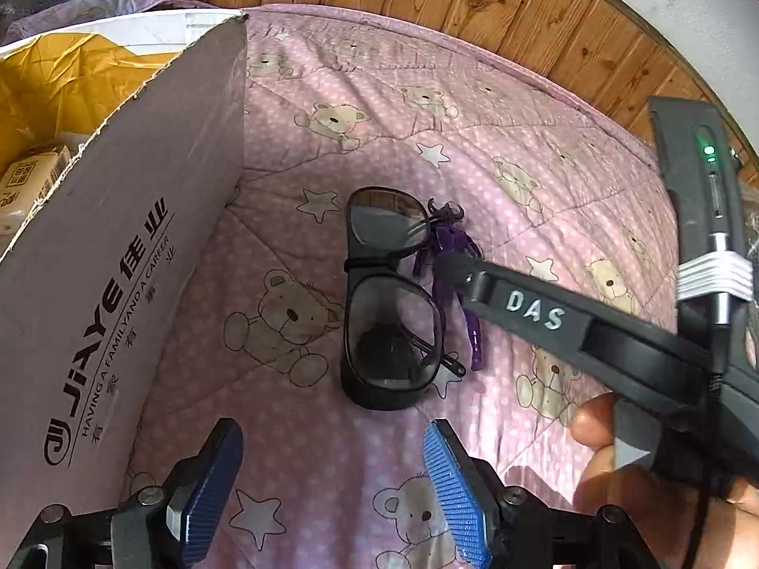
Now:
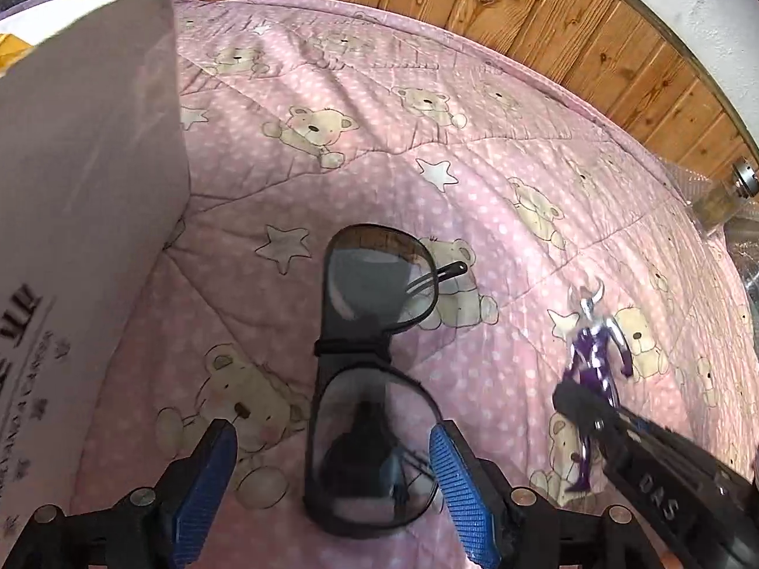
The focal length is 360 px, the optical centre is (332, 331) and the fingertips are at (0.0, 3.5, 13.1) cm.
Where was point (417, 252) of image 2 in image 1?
[416, 208]
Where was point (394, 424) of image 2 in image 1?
[405, 320]
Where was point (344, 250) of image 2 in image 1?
[362, 206]
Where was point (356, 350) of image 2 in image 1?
[374, 264]
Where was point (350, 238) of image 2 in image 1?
[364, 195]
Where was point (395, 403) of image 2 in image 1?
[405, 305]
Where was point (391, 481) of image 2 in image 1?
[406, 364]
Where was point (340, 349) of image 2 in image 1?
[362, 264]
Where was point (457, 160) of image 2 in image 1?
[450, 144]
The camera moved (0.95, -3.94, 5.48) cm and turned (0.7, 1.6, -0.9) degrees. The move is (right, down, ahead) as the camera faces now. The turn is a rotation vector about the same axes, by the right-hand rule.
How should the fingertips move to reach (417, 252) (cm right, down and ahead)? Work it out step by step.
Match in image 1: (416, 208)
Lens distortion: too large to triangulate
Depth by eye: about 16.3 cm
Right of the camera: about 4.0 cm
Down from the camera: about -3.7 cm
Offset = (right, down, depth) - fingertips = (4.0, -3.7, 16.3) - (0.0, 3.5, 13.1) = (4.0, -7.2, 3.2) cm
Between the fingers? no
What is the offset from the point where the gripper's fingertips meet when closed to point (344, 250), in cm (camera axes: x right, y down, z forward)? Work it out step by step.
Match in image 1: (362, 206)
Lens distortion: too large to triangulate
Depth by eye: about 15.6 cm
Right of the camera = (x - centre x) * depth / focal length = (344 - 332) * 15.6 / 360 = 0.5 cm
Down from the camera = (y - centre y) * depth / focal length = (250 - 331) * 15.6 / 360 = -3.5 cm
Offset = (right, down, depth) - fingertips = (0.5, -3.5, 15.6) - (0.0, 3.5, 13.1) = (0.5, -7.0, 2.5) cm
Between the fingers? no
